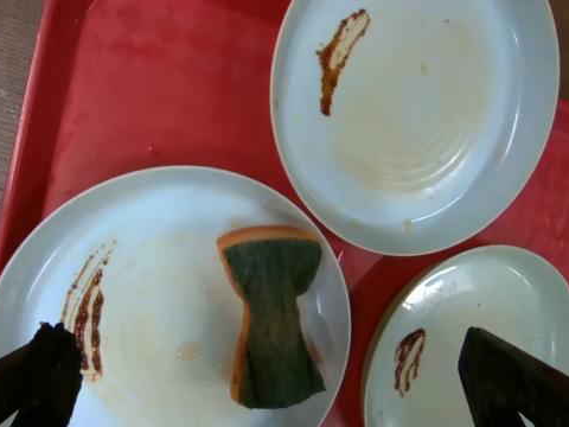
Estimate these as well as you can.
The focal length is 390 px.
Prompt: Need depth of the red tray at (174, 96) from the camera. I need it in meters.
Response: 0.203 meters.

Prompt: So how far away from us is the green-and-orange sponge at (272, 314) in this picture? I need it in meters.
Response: 0.198 meters.

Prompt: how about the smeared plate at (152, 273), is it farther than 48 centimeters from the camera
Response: No.

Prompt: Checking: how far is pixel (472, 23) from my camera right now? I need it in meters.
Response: 0.233 meters.

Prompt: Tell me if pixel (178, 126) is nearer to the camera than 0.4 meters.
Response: Yes.

